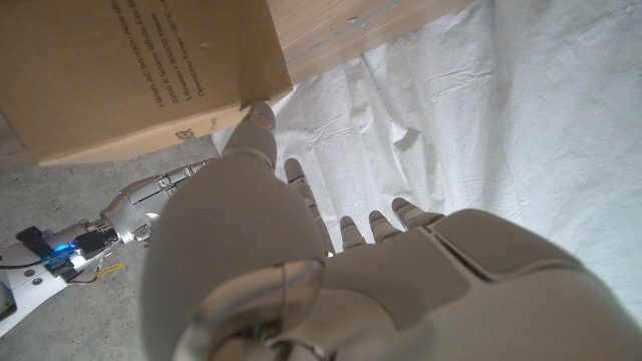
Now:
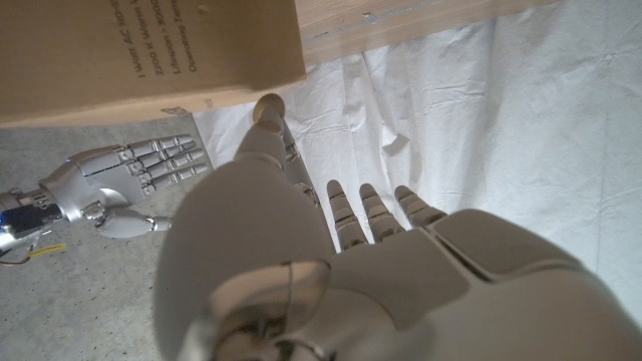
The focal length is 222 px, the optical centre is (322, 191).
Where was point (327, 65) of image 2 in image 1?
[330, 73]
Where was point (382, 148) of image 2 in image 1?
[394, 145]
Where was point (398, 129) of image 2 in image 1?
[407, 123]
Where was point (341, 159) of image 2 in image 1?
[354, 162]
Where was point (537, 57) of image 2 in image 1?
[545, 24]
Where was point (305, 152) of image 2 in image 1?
[318, 160]
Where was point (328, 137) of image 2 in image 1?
[339, 142]
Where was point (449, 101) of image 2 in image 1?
[457, 86]
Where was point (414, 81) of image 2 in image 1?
[418, 73]
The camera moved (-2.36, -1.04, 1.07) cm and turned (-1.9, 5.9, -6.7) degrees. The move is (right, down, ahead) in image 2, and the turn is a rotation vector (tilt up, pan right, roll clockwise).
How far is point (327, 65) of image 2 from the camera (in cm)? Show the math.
Match in image 1: (330, 73)
Lens distortion: small, but non-square pixels can throw off triangulation
Estimated depth ≈ 72.8 cm
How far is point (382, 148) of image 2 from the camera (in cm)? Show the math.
Match in image 1: (394, 145)
Lens distortion: small
With the camera's turn undone = (394, 145) rotated by (1.9, -5.9, 6.7) degrees = (375, 146)
Shift in x = 375 − 382 = -7 px, too small to triangulate
Estimated depth ≈ 71.4 cm
